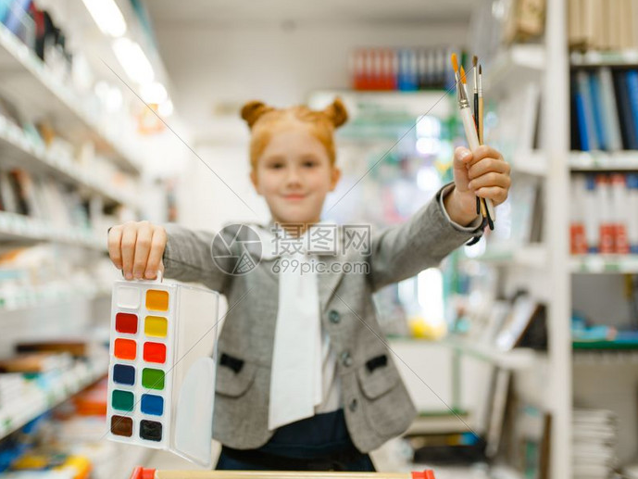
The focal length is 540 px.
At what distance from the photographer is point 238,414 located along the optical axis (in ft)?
3.14

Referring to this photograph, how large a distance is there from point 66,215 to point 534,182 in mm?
1966

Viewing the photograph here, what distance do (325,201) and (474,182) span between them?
1.05 ft

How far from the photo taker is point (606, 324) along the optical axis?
2288 millimetres

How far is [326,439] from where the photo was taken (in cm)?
97

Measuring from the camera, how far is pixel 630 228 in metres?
2.07

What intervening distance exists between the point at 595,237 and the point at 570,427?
71cm

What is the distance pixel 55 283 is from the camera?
1981mm

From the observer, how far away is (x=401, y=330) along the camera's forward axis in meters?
3.78

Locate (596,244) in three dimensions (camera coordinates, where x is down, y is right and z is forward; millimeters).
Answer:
(18, 1033, 2067)

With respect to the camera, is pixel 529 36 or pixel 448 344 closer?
pixel 529 36

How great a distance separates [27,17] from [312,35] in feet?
9.41

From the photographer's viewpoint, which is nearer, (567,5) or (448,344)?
(567,5)

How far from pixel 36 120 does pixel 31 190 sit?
14.0 inches

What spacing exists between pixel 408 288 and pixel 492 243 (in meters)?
1.34

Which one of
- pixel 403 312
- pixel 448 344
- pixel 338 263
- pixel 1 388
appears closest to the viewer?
pixel 338 263

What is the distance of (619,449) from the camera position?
7.26ft

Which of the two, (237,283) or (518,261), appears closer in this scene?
(237,283)

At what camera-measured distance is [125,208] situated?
314cm

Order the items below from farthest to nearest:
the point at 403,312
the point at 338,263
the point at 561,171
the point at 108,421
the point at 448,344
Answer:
the point at 403,312
the point at 448,344
the point at 561,171
the point at 338,263
the point at 108,421

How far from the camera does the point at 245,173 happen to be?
1035mm

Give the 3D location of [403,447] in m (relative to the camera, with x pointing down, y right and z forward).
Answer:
(0.92, 0.37, 2.40)

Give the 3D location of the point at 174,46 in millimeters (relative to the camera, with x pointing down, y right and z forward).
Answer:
(-1271, -955, 3539)
